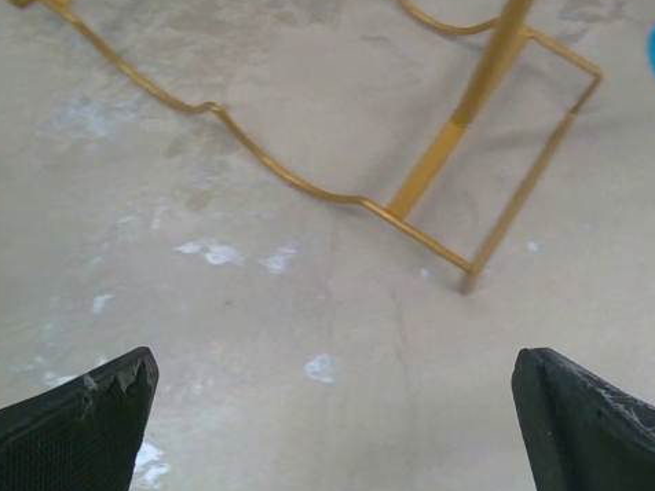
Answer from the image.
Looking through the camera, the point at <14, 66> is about 39.3 cm away.
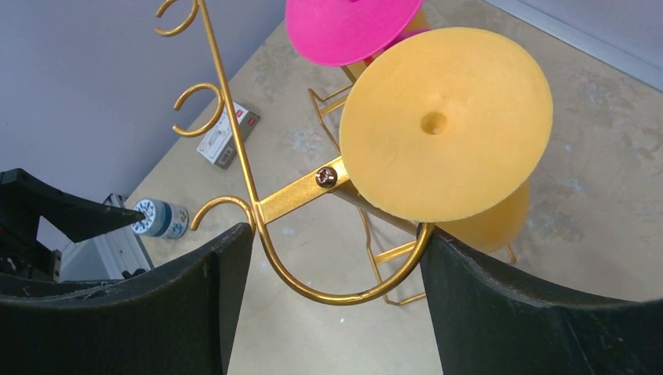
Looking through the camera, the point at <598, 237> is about 37.7 cm away.
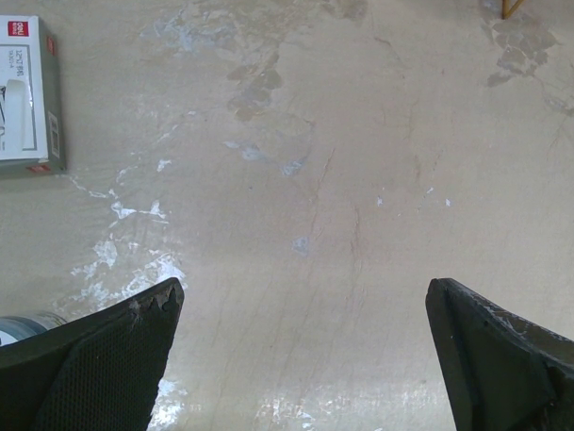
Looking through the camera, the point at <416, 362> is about 35.4 cm away.
